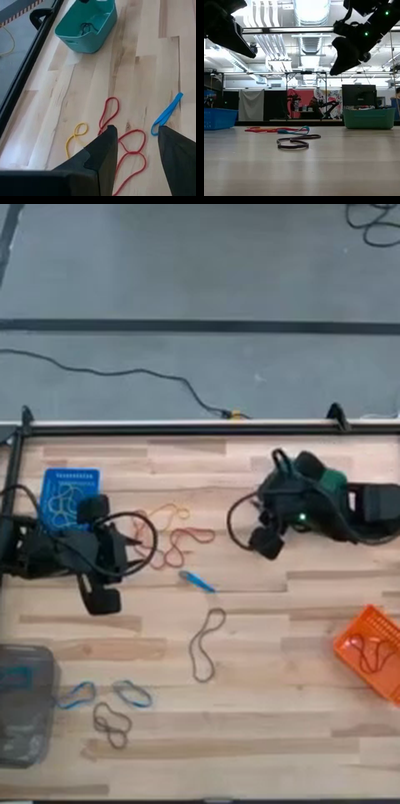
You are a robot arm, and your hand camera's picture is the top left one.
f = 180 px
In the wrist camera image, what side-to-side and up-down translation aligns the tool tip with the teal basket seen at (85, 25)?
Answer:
10.8 centimeters left; 8.3 centimeters up
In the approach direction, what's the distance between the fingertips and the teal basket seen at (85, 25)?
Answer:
41.0 centimeters
